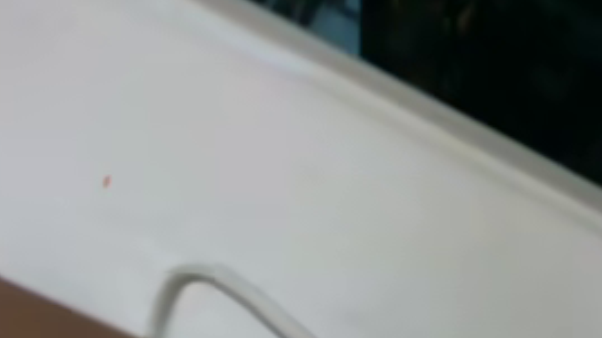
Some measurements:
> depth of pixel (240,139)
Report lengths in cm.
Around 70.2 centimeters.
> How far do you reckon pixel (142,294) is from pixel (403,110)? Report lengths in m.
That's roughly 0.345 meters.
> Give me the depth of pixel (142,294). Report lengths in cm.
About 79.7 centimeters from the camera.
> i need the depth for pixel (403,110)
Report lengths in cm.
The camera is 66.1 centimeters from pixel (403,110).
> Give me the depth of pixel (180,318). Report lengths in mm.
That's 799 millimeters.
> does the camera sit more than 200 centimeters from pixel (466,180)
No
